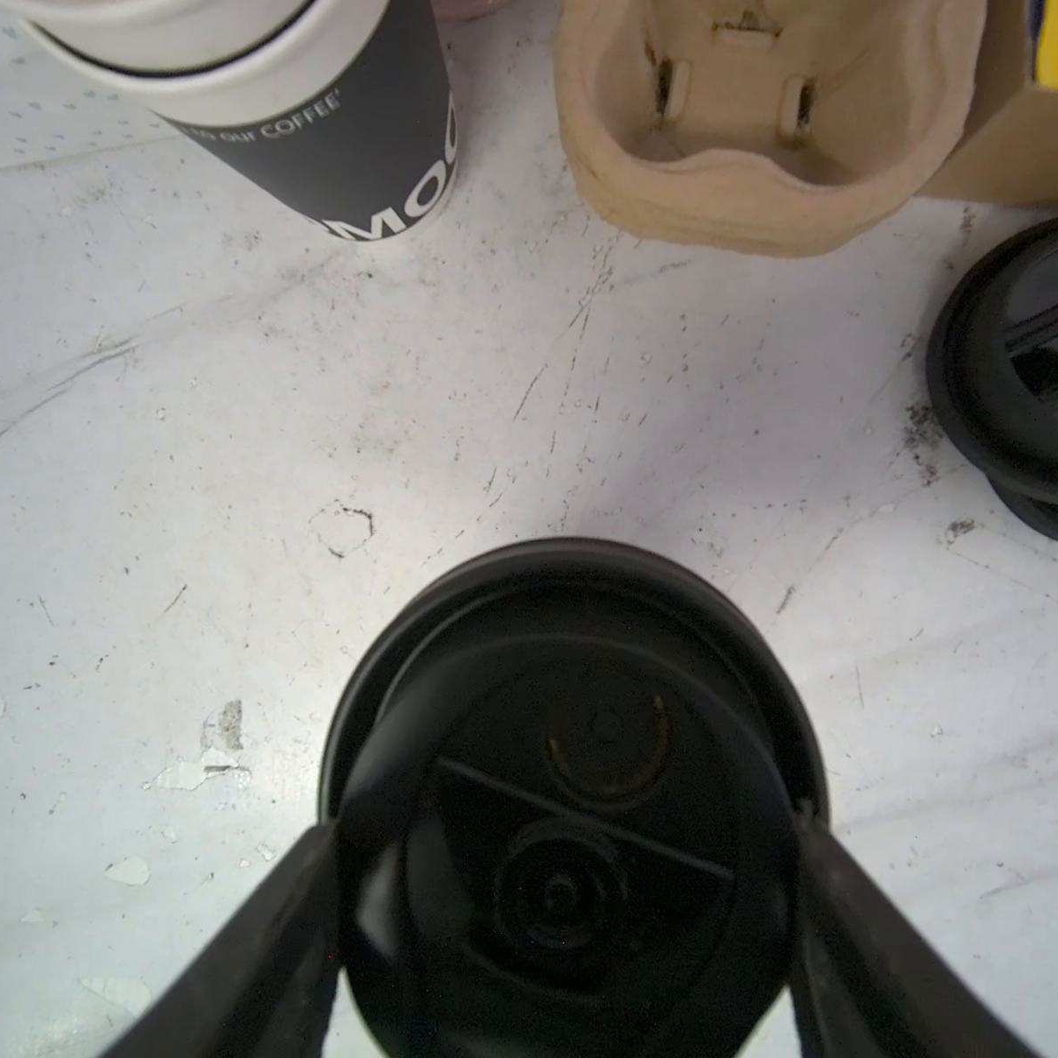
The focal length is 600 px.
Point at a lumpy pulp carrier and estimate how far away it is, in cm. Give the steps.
Pixel: (730, 182)
Opposite edges: (560, 128), (964, 128)
Size in the image = 964 − 560 = 404 px
True size ≈ 10.2 cm
Distance from the camera = focal length × true size ÷ size in the image = 600 × 10.2 ÷ 404 = 15.1 cm
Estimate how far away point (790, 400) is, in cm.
21.4
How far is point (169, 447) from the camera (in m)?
0.232
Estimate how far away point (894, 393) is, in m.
0.211
